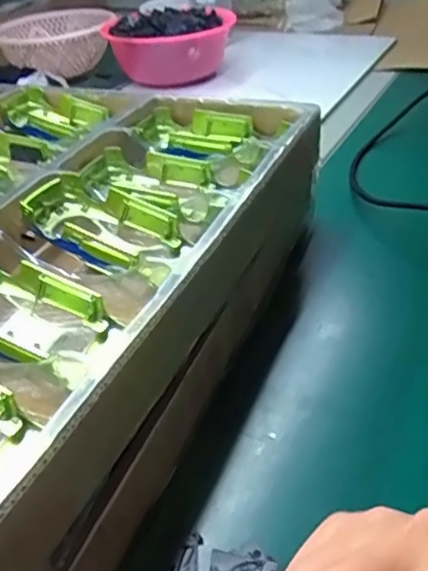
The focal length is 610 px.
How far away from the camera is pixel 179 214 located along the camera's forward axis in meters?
0.42

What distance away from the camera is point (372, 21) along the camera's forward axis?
1.09 meters

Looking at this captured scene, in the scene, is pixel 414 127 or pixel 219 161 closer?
pixel 219 161

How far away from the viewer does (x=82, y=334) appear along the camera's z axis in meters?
0.35

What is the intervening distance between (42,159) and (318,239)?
0.24 metres

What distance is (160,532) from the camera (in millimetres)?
315

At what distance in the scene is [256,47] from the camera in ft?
4.03

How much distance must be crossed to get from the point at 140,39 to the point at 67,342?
1.954 feet

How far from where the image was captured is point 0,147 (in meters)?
0.53

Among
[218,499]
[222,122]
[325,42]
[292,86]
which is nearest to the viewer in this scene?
[218,499]

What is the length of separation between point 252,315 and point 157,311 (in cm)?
13.2

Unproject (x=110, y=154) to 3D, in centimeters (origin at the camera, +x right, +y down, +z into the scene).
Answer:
(-8.0, -10.1, 47.8)

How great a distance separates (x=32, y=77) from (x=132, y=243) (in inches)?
23.96

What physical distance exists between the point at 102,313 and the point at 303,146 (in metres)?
0.23

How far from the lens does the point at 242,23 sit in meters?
1.17

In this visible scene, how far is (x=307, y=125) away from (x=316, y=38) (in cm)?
74.3

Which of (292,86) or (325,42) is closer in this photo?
(325,42)

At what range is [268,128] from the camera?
524 mm

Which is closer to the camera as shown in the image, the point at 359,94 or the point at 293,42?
the point at 359,94

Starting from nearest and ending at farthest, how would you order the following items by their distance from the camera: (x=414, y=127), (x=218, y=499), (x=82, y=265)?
(x=218, y=499) → (x=82, y=265) → (x=414, y=127)

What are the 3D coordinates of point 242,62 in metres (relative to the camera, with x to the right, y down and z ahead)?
(0.058, -0.462, 1.307)

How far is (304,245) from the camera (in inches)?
20.88

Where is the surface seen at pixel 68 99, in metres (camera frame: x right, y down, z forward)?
(-0.135, -0.172, 0.577)
